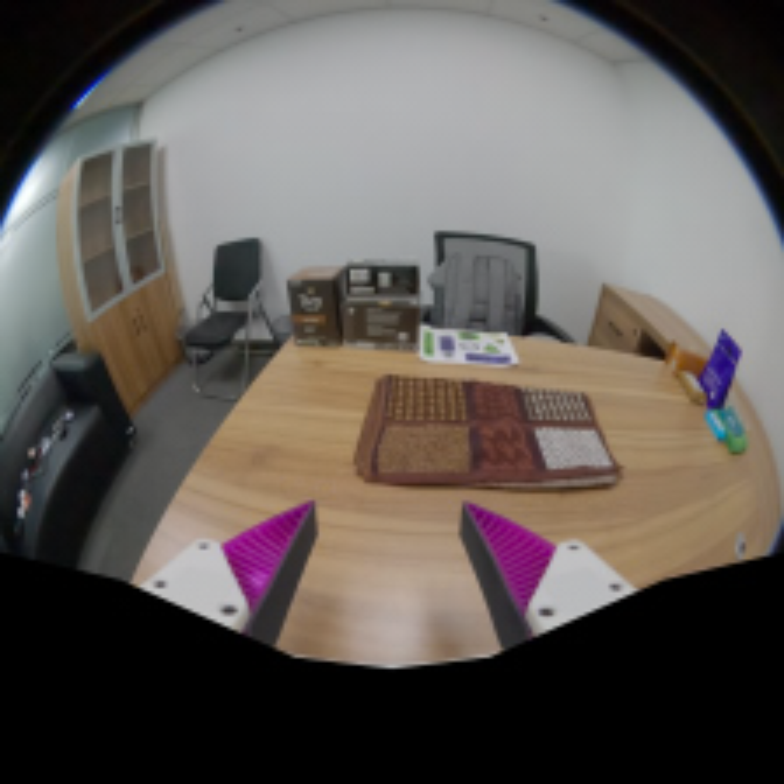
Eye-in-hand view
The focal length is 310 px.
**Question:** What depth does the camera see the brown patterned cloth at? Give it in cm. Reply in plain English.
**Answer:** Looks like 40.0cm.

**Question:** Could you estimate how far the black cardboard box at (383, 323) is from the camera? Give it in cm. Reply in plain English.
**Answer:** I'd estimate 55.3cm.

